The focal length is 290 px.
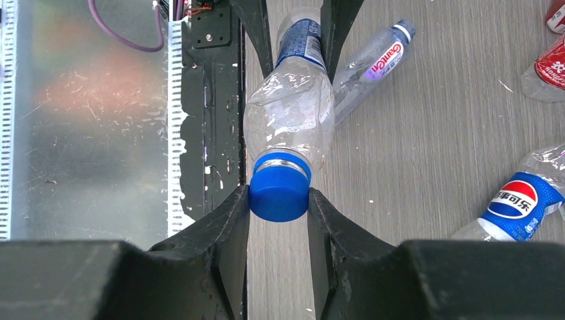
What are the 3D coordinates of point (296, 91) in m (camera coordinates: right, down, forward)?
(0.007, -0.041, 0.170)

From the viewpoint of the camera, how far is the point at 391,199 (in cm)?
41.3

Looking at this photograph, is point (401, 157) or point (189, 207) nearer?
point (401, 157)

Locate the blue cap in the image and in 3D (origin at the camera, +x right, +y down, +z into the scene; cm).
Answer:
(280, 193), at (-0.2, 1.5, 13.1)

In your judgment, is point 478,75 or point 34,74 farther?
point 34,74

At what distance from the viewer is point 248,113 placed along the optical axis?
0.565ft

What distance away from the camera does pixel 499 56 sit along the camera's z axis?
394mm

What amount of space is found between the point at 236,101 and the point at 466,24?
35.6 centimetres

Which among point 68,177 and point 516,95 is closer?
point 516,95

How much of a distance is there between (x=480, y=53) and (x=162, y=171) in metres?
0.517

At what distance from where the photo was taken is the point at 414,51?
41.7cm

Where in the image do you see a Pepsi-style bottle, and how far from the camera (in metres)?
(516,203), 0.333 metres

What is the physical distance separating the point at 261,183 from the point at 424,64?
382 mm

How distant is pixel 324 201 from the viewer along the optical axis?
11.7cm

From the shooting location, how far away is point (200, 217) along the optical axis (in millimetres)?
468

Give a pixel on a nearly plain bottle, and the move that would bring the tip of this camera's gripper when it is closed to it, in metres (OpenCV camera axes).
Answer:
(373,63), offset (0.120, -0.144, 0.226)

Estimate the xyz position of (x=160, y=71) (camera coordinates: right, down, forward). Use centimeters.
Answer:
(-21.5, -15.6, 49.9)

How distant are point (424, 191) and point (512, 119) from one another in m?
0.151

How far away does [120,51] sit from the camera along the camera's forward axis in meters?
0.519

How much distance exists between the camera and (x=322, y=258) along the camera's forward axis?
8.9 cm
